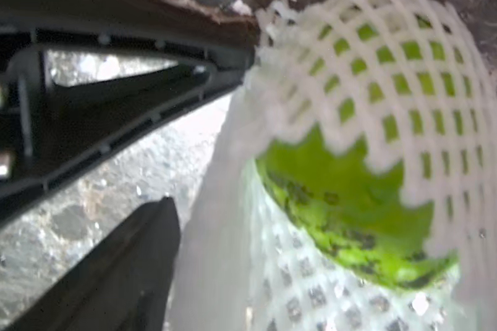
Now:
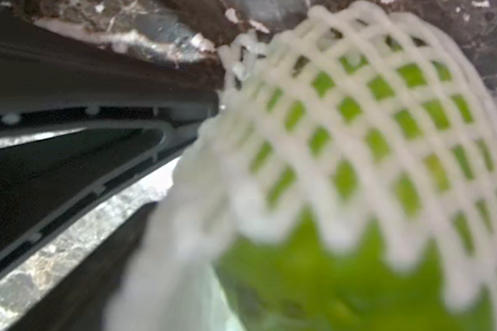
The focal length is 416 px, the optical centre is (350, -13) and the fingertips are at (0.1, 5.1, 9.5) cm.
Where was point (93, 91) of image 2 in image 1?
[162, 27]
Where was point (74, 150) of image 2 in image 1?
[133, 88]
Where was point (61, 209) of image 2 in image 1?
[125, 129]
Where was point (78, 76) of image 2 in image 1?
[151, 15]
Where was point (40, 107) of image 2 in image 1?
[125, 33]
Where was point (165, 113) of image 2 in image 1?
[213, 57]
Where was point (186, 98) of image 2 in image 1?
[230, 44]
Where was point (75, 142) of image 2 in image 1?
[133, 83]
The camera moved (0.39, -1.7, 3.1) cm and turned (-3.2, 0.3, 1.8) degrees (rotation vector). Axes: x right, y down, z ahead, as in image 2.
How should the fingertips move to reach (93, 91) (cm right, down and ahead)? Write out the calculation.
Same point in image 1: (162, 27)
Lens distortion: small
With the camera's turn undone = (162, 27) rotated by (3.2, -0.3, -1.8) degrees = (161, 10)
Disparity in y = 10 - 91 = -81 px
Pixels from centre = 10 - (-13) = 23 px
Depth = (focal length * move down - pixels from centre * move ahead) / disparity = (416 * (-1.7) - 23 * 3.1) / (-81) = (-707.2 - 71.3) / (-81) = -778.5 / (-81) = 9.6 cm
Right of the camera: about -5.9 cm
Down from the camera: about 2.2 cm
From the fingertips = (right, down, depth) - fingertips = (-5.9, 2.2, 9.6) - (0.1, 5.1, 9.5) = (-6.0, -2.9, 0.1) cm
Would closing now pinch that exact spot? no
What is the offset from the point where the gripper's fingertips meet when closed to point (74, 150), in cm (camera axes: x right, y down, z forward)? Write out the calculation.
Same point in image 1: (133, 88)
Lens distortion: small
With the camera's turn undone = (133, 88) rotated by (3.2, -0.3, -1.8) degrees = (136, 71)
Disparity in y = 71 - 150 = -79 px
Pixels from centre = 71 - (-13) = 84 px
Depth = (focal length * move down - pixels from centre * move ahead) / disparity = (416 * (-1.7) - 84 * 3.1) / (-79) = (-707.2 - 260.4) / (-79) = -967.6 / (-79) = 12.2 cm
Right of the camera: about -8.1 cm
Down from the camera: about 4.5 cm
From the fingertips = (right, down, depth) - fingertips = (-8.1, 4.5, 12.2) - (0.1, 5.1, 9.5) = (-8.2, -0.6, 2.7) cm
Would closing now pinch that exact spot? no
